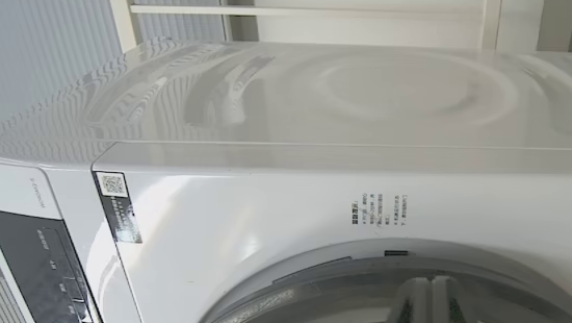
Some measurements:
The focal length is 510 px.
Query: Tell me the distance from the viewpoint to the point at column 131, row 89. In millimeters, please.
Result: 613
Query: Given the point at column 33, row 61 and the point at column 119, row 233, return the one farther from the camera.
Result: point at column 33, row 61
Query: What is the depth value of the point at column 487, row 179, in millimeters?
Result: 371
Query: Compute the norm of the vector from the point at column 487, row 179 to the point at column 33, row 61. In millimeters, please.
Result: 1191
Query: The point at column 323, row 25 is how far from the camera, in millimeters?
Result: 1183
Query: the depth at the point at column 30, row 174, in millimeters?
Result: 470
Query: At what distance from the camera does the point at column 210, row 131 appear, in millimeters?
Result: 492
